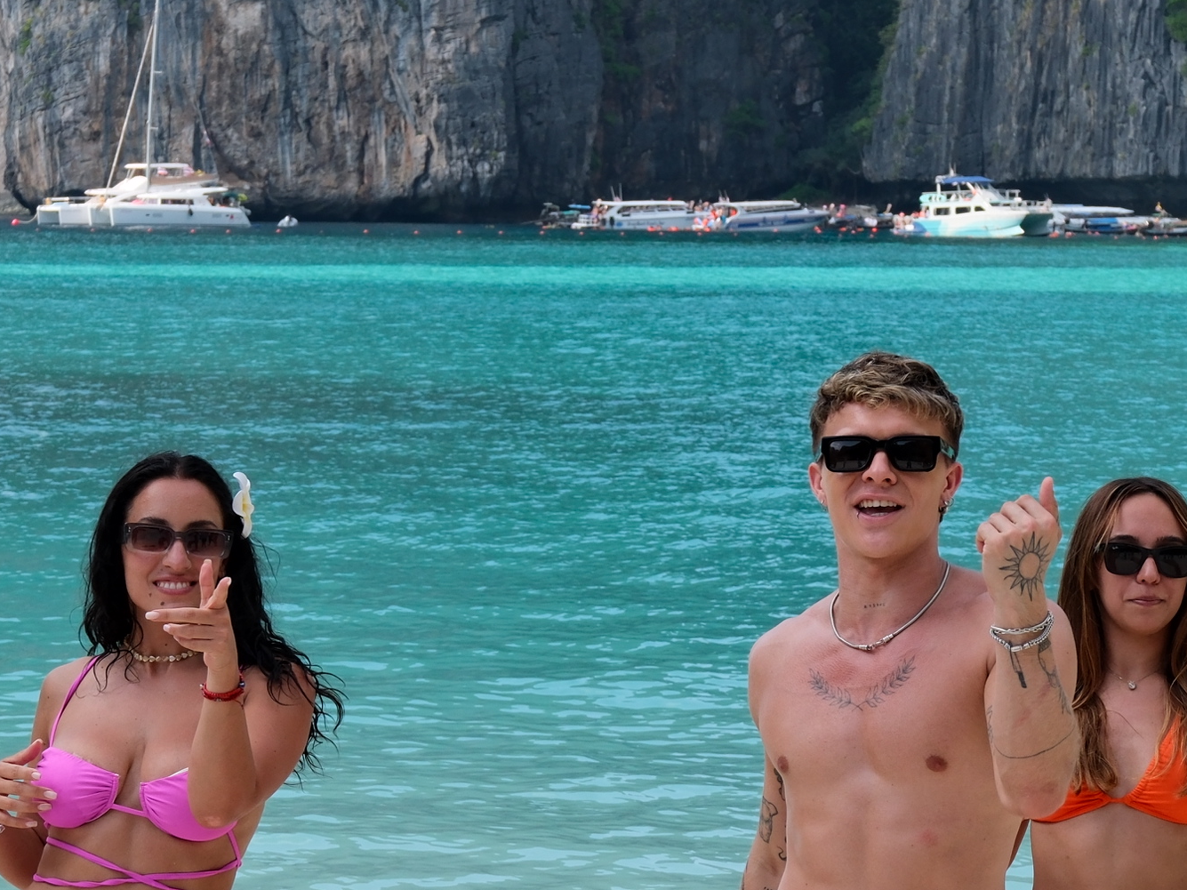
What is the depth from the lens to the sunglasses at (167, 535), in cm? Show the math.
Edge pixels: (122, 533), (230, 542)
Physical size across the line of sight ≈ 15.4 cm
Size in pixels = √((230 − 122)² + (542 − 533)²) = 108 px
Focal length ≈ 4740 px
Depth = focal length × physical size ÷ size in pixels = 4740 × 15.4 ÷ 108 = 675.9 cm
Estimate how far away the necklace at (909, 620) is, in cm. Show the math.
Edge pixels: (827, 604), (955, 575)
Physical size across the line of sight ≈ 17.0 cm
Size in pixels = √((955 − 827)² + (604 − 575)²) = 131 px
Depth = focal length × physical size ÷ size in pixels = 4740 × 17.0 ÷ 131 = 615.1 cm
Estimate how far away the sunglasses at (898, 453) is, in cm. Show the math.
Edge pixels: (818, 454), (947, 452)
Physical size across the line of sight ≈ 16.6 cm
Size in pixels = √((947 − 818)² + (454 − 452)²) = 129 px
Depth = focal length × physical size ÷ size in pixels = 4740 × 16.6 ÷ 129 = 610.0 cm
